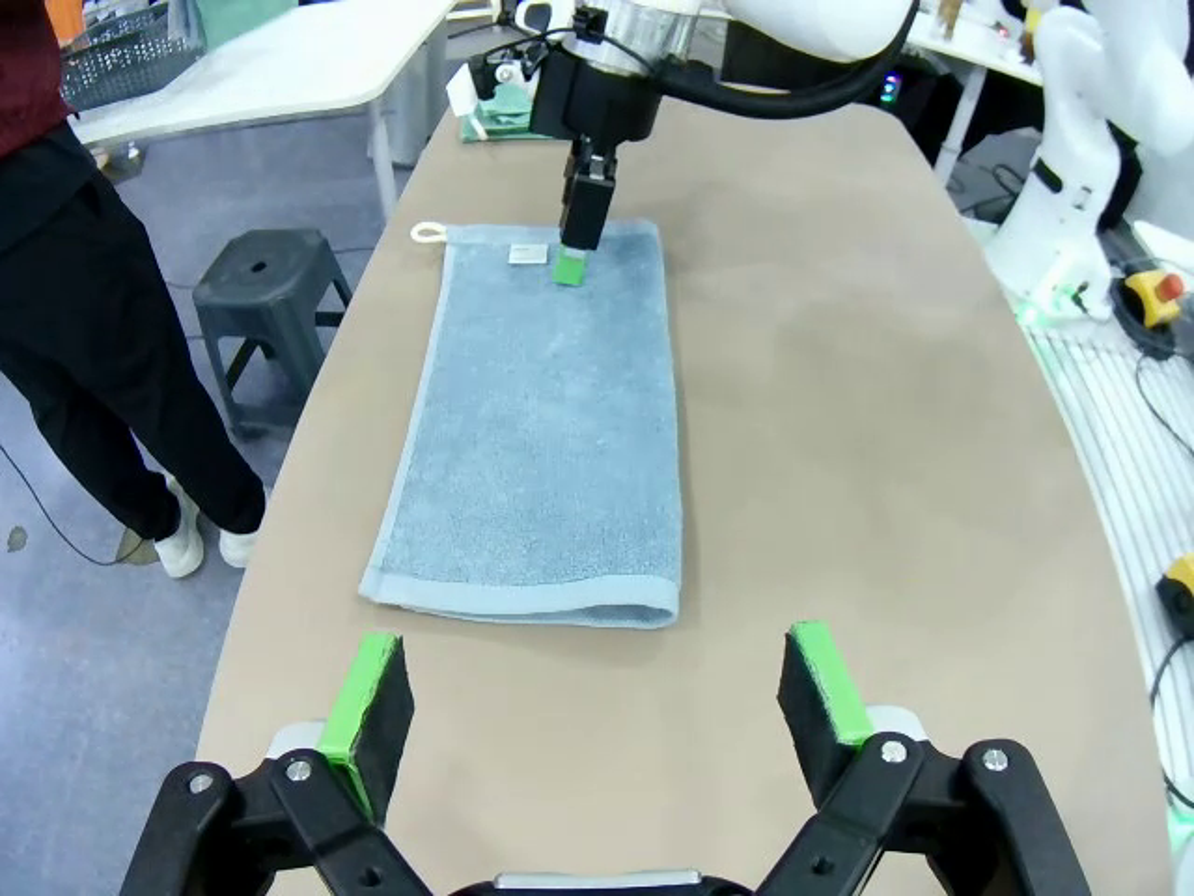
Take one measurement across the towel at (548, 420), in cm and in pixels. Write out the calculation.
True span ≈ 17.7 cm
Opposite edges: (412, 415), (675, 426)
Apparent span = √((675 − 412)² + (426 − 415)²) = 263 px
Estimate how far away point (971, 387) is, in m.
0.491
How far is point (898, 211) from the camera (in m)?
0.645
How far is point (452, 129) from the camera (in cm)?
70.8
